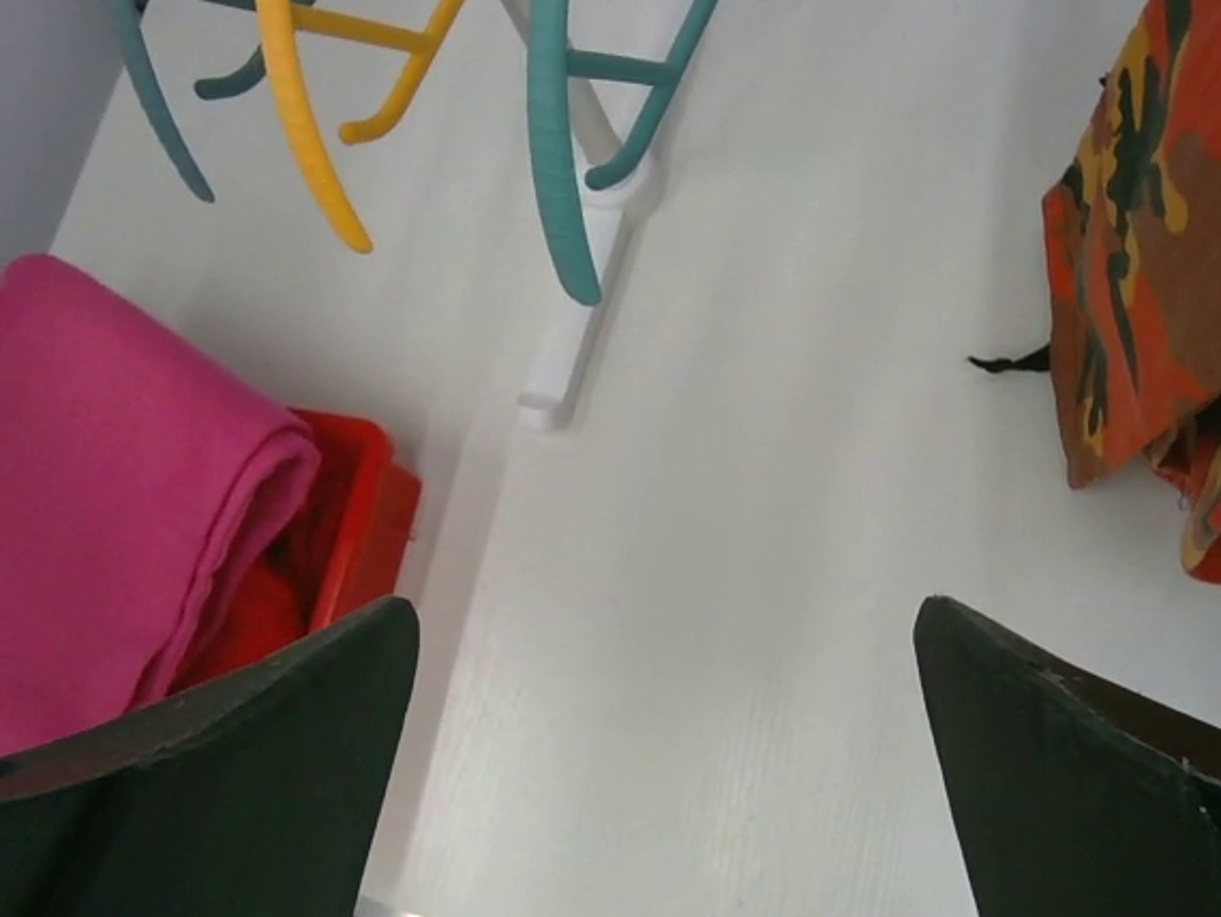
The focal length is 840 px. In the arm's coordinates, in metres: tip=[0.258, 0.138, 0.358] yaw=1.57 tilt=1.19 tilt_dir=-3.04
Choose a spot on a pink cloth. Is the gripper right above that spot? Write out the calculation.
Pink cloth: at (155, 474)
Where the gripper would land: (815, 713)
Error right in the picture ≈ -0.348 m
Error up in the picture ≈ 0.125 m
Picture right, in the arm's axes = (cos(yaw), sin(yaw)) = (cos(1.57), sin(1.57)) = (0.001, 1.000)
Picture up, in the arm's axes = (-sin(yaw), cos(yaw)) = (-1.000, 0.001)
Move = error right * picture right + error up * picture up = -0.348 * (0.001, 1.000) + 0.125 * (-1.000, 0.001) = (-0.125, -0.348) m
Target = tip + move = (0.258, 0.138) + (-0.125, -0.348) = (0.133, -0.210) m
Length of the move = sqrt((-0.125)^2 + (-0.348)^2) = 0.370 m
Lined up (within 0.02 m)? 0.370 >= 0.02, so no
